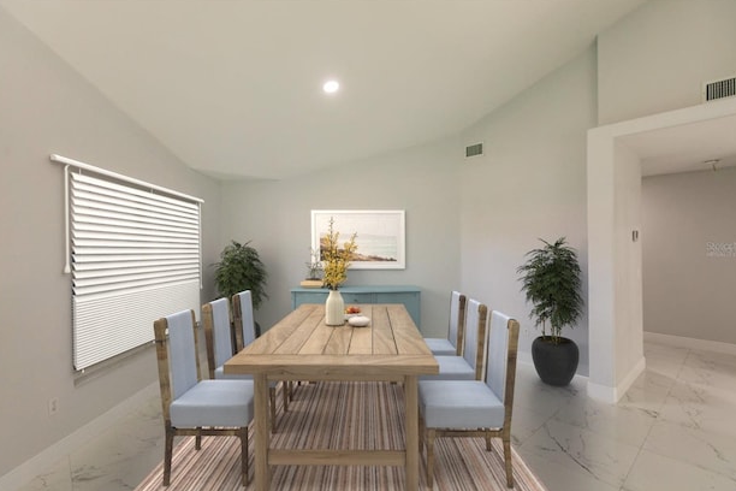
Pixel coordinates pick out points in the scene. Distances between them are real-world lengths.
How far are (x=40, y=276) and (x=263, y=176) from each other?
297 centimetres

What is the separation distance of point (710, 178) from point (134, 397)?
7.31 m

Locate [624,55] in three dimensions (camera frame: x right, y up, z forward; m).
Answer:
(2.44, 1.80, 3.21)

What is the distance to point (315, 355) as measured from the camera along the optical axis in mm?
1922

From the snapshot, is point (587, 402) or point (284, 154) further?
point (284, 154)

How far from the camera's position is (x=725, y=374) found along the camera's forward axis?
369cm

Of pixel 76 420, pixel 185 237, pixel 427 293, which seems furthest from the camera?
pixel 427 293

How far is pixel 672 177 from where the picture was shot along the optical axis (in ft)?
16.0

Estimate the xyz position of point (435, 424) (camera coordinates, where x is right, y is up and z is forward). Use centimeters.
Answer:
(39, -103, 192)

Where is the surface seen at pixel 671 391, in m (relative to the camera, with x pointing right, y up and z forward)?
(3.01, -1.45, 3.30)

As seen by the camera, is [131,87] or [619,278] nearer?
[131,87]

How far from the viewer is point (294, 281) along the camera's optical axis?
504 cm

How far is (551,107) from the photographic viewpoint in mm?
3884

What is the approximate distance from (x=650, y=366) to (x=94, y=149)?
6100 millimetres

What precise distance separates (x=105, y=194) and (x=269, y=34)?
1832 mm

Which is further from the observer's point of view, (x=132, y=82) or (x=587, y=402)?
(x=587, y=402)

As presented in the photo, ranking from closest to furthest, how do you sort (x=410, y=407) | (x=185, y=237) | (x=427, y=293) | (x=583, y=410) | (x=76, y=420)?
(x=410, y=407)
(x=76, y=420)
(x=583, y=410)
(x=185, y=237)
(x=427, y=293)

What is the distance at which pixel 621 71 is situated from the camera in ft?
10.6

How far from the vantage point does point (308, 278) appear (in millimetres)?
4944

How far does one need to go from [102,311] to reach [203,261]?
1.82 m

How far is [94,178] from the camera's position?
263cm

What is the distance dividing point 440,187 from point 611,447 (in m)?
3.58

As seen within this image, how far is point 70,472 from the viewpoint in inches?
83.7
